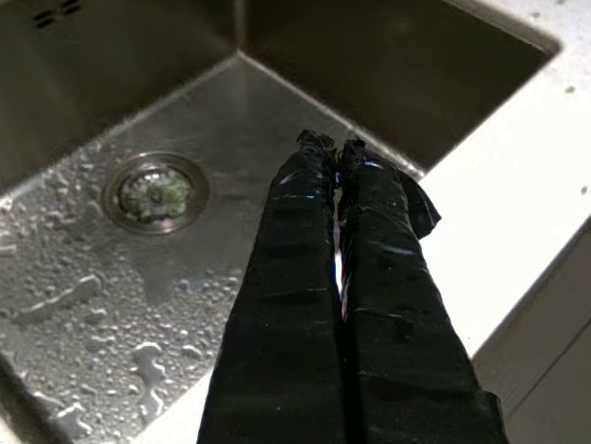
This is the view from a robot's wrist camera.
Q: distance between point column 94, row 311 and point column 139, row 72, in inches? Roughly is fine.
=> 11
Which object, point column 531, row 269 or point column 108, row 170, has more distance to the camera?
=> point column 108, row 170
Could you estimate how far point column 94, row 311 is from the camera, in inches? Roughly is fine.
=> 23
How far is point column 150, row 65 from me, looking through this camera, in inches? Roughly is fine.
=> 29
How far does the camera sit from point column 470, row 321, in inches? Roughly is fine.
=> 14
i need the depth for point column 139, row 72
(Unit: inches) Roughly is fine.
=> 28
